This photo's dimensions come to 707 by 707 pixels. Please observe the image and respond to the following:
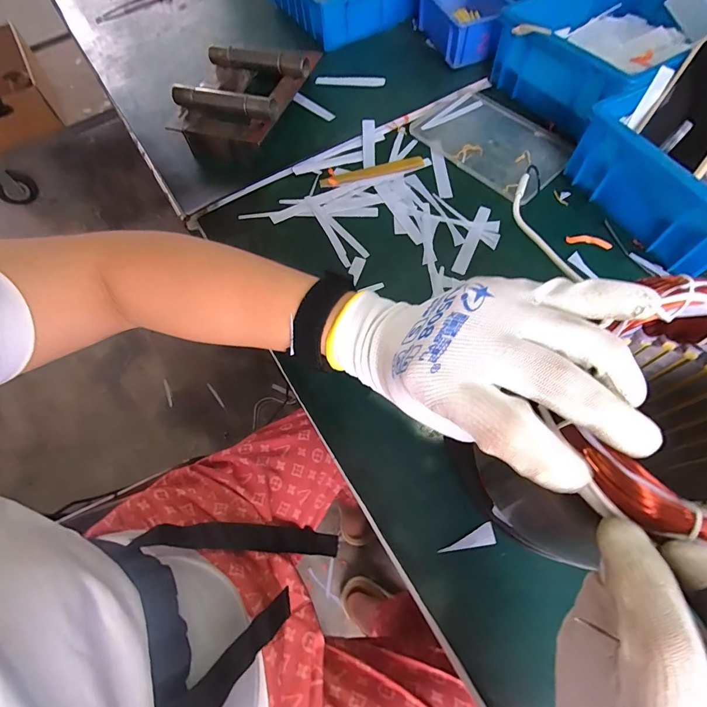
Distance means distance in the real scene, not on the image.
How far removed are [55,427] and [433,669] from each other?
4.239 feet

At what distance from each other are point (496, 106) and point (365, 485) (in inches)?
20.48

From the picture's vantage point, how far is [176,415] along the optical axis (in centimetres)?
118.4

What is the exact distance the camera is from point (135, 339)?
1225 mm

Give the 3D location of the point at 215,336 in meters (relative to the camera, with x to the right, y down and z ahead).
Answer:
(-0.102, -0.012, 0.278)

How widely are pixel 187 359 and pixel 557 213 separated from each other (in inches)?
44.74

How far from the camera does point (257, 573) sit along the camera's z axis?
1.440ft

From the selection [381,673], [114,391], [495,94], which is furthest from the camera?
[114,391]

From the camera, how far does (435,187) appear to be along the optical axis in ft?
1.498

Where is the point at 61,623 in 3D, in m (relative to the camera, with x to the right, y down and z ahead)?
(-0.159, 0.147, 0.205)

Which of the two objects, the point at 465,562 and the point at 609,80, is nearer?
the point at 465,562

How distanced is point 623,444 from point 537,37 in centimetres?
51.0

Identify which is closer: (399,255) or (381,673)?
(399,255)

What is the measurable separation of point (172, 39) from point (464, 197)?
23.30 inches

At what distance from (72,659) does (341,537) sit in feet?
2.778

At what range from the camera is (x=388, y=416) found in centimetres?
34.7

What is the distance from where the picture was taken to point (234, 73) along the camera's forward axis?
20.57 inches

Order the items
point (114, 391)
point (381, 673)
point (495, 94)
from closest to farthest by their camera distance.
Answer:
point (381, 673) → point (495, 94) → point (114, 391)

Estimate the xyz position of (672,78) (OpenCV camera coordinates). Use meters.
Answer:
(0.335, -0.289, 0.395)

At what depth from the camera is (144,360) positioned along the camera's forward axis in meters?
1.230

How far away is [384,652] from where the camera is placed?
0.491m

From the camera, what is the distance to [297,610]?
1.475 ft

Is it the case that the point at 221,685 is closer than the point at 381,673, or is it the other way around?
the point at 221,685
